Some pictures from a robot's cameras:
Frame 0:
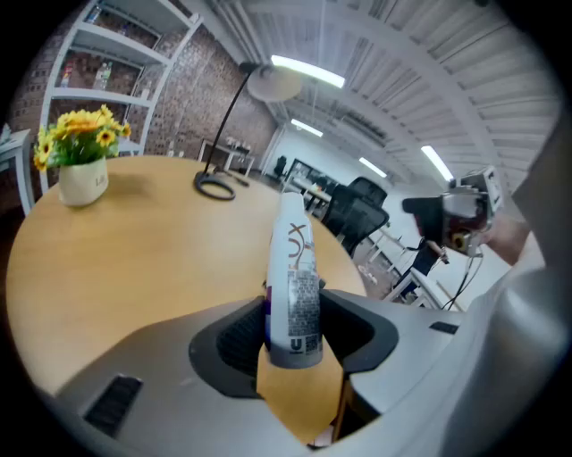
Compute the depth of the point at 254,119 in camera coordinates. ~3.53 meters
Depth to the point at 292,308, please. ~0.08 meters
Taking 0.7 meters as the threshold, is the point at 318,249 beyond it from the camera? nope
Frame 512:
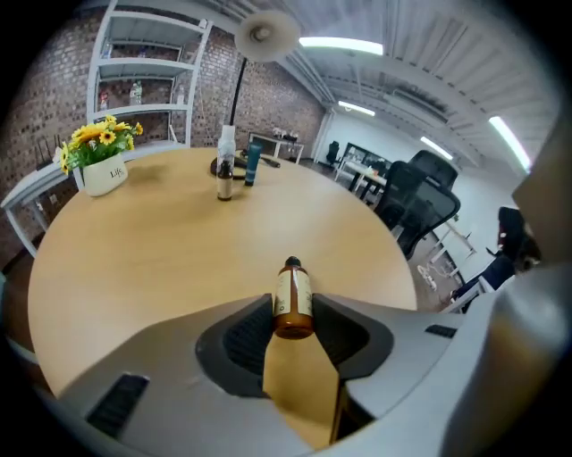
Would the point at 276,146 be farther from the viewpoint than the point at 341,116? nope
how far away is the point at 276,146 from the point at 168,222 ~2.73 meters
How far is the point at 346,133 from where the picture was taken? ~4.70 meters
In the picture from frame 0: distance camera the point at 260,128 ~4.28 meters
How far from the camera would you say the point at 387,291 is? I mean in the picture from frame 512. ~0.20 meters
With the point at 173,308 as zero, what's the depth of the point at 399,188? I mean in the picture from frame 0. ~4.29 meters
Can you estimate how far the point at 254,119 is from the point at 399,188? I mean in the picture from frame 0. ~5.88 meters
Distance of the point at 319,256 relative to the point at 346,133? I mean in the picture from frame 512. ~6.35 meters
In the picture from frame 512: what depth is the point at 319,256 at ~0.23 meters
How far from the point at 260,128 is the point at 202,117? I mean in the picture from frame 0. ~2.87 meters
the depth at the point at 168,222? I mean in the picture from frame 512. ~0.18 meters
